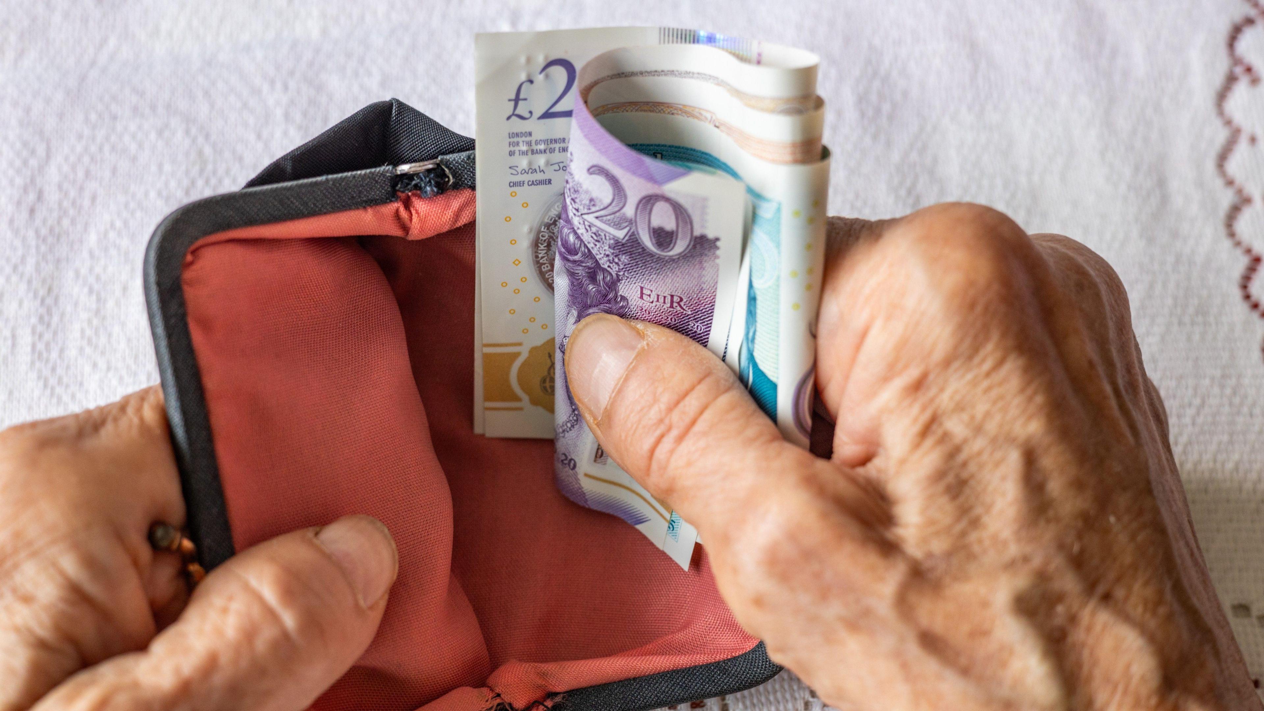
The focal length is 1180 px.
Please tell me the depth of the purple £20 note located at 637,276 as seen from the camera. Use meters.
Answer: 0.212 meters
